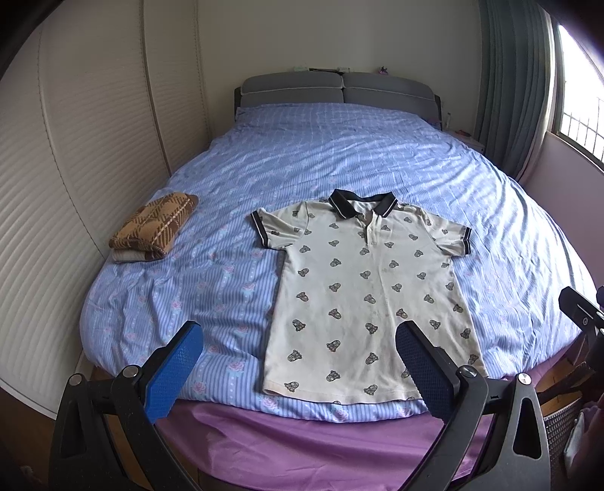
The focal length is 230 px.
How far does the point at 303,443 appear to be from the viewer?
0.757 ft

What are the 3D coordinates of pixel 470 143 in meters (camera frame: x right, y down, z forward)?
(1.759, -1.157, 1.666)

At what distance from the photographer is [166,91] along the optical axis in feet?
4.124

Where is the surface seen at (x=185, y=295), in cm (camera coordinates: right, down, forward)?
(-22.9, 7.9, 42.6)

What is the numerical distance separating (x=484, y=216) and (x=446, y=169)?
1.086 feet

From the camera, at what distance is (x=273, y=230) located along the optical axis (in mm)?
532

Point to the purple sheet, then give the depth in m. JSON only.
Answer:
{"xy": [302, 434], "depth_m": 0.240}

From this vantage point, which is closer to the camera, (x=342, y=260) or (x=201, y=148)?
(x=342, y=260)

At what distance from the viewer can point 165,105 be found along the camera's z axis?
1.308 meters

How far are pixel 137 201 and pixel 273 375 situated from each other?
58.94 inches

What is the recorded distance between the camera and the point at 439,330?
0.339 meters

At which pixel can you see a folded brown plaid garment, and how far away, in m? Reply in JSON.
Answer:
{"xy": [154, 231], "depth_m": 0.476}

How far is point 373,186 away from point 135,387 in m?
0.700

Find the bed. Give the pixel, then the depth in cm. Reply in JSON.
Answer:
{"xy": [378, 159], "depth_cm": 81.3}

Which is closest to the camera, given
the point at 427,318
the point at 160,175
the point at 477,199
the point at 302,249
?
the point at 427,318

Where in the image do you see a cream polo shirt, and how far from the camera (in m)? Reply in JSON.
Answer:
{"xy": [362, 298], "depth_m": 0.399}

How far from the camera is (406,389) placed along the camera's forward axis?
0.292 m

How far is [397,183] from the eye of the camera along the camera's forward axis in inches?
25.81

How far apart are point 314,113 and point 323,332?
154.7cm

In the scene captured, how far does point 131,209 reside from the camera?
117.7 cm

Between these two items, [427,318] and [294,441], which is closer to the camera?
[294,441]
